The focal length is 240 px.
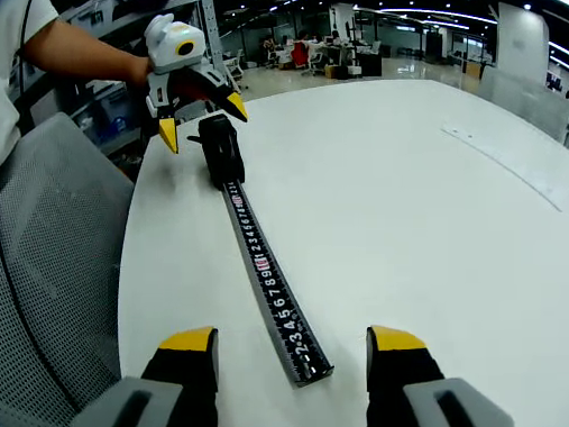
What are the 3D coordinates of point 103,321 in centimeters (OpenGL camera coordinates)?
(-19.4, -11.3, -17.9)

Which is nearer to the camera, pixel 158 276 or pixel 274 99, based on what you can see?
pixel 158 276

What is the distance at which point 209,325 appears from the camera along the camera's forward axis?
16.6 cm

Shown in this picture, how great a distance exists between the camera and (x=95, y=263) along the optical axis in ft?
0.71

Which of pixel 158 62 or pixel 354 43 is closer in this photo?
pixel 158 62

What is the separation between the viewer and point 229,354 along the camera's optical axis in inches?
5.79

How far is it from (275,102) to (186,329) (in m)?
0.57

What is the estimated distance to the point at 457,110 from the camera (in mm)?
471

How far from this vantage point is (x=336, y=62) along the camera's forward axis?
3.73m

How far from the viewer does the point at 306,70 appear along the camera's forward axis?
4285mm

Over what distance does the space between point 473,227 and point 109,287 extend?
0.42 meters

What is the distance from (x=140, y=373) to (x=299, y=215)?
216 millimetres

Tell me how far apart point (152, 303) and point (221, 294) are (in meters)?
0.07

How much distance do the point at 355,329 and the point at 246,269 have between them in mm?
105

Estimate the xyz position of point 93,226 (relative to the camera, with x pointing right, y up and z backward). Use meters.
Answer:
(-0.255, -0.015, -0.241)

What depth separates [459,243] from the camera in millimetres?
186

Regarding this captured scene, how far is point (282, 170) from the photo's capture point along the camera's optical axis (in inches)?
12.52

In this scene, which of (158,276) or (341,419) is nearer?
(341,419)

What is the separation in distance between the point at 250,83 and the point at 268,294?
4646mm

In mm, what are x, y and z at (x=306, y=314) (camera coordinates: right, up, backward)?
(16, -75, -165)

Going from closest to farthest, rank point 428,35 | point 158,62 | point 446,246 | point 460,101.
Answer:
point 446,246 < point 158,62 < point 460,101 < point 428,35

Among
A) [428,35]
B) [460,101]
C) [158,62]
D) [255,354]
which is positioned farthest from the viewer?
[428,35]

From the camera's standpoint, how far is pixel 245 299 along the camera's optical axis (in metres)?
0.18
